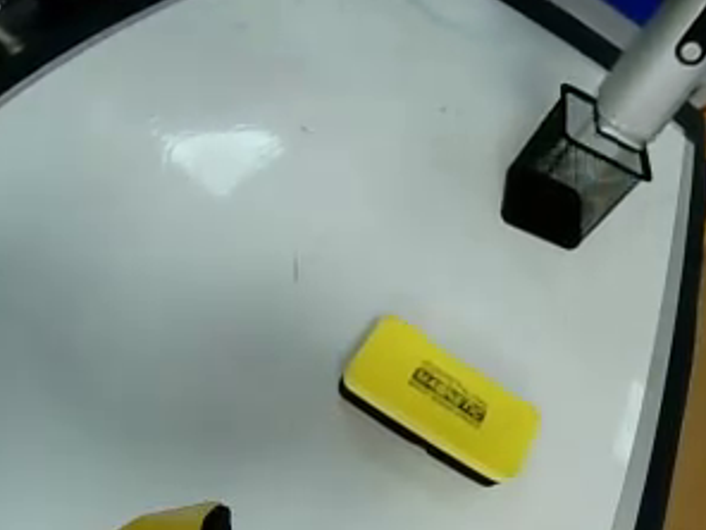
The eraser seen at (440, 399) is at a depth of twenty-six centimetres.
The spot at pixel (444, 452) is at a depth of twenty-five centimetres.
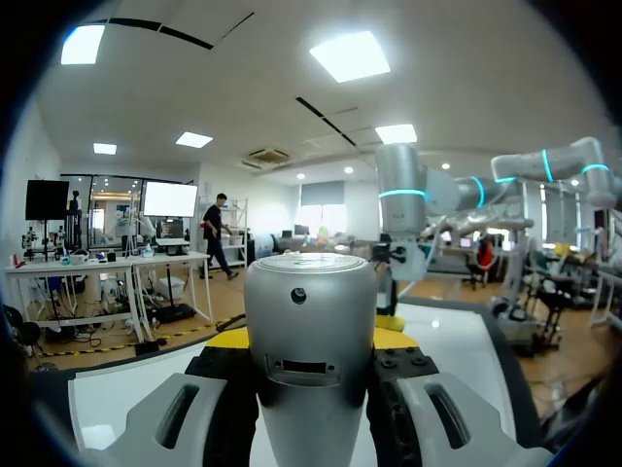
The probe seen at (309, 322) is at a depth of six centimetres.
The spot at pixel (168, 156) is at a depth of three hundred forty-four centimetres.
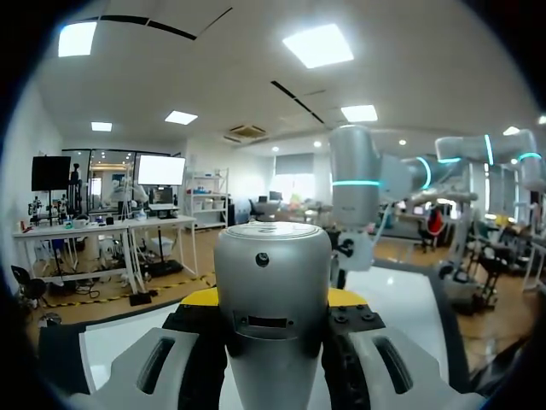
The spot at pixel (190, 213) is at a depth of four hundred twenty-two centimetres.
The spot at pixel (178, 137) is at a depth of four hundred twenty-one centimetres.
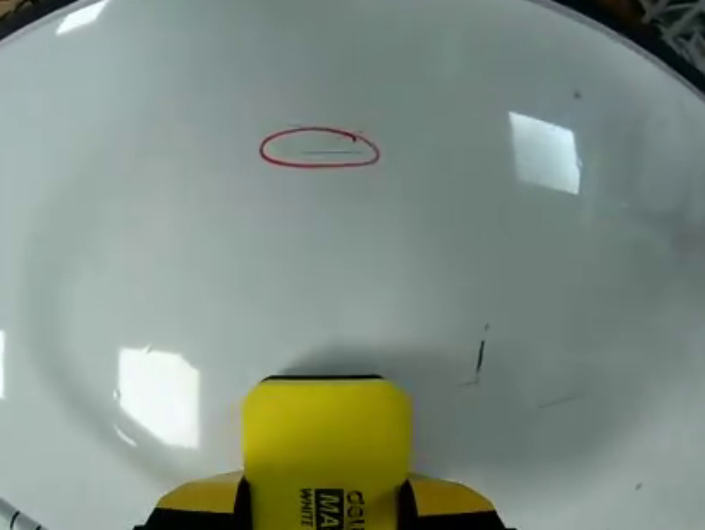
The eraser seen at (325, 477) is at a depth of eight centimetres.
The spot at pixel (50, 434) is at a depth of eleven centimetres.
